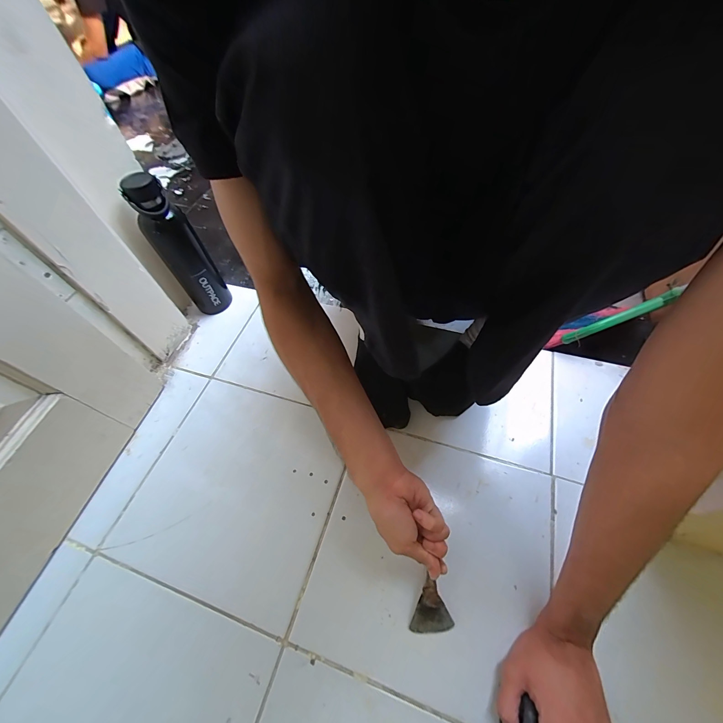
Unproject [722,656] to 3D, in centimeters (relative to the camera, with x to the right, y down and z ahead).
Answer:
(41.5, 33.9, 36.1)

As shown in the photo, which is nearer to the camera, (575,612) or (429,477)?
(575,612)

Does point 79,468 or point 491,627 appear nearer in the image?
point 491,627

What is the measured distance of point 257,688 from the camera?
1.178 feet

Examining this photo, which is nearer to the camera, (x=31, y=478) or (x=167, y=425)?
(x=31, y=478)

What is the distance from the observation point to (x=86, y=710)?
35.8 cm

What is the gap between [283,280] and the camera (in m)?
0.347

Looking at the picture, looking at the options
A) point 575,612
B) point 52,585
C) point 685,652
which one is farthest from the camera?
point 52,585

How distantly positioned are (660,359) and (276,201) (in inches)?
11.97

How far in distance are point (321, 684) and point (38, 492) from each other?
431 millimetres

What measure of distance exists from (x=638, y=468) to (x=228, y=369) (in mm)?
592

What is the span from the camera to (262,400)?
0.559m

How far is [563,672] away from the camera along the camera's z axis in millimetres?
319

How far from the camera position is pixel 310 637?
38.1 centimetres

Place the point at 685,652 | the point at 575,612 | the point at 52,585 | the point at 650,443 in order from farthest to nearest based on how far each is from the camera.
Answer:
the point at 52,585 > the point at 685,652 > the point at 575,612 > the point at 650,443

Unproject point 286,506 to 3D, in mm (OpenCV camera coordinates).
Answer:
(-111, 214, 465)

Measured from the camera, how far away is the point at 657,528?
0.254 m

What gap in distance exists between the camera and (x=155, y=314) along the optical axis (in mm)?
574

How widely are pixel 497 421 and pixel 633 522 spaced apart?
0.849 ft

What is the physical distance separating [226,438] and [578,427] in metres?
0.575

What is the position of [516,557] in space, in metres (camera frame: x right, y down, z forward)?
(0.205, 0.259, 0.415)

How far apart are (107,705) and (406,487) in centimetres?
42.5

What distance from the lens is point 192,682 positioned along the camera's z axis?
368 millimetres
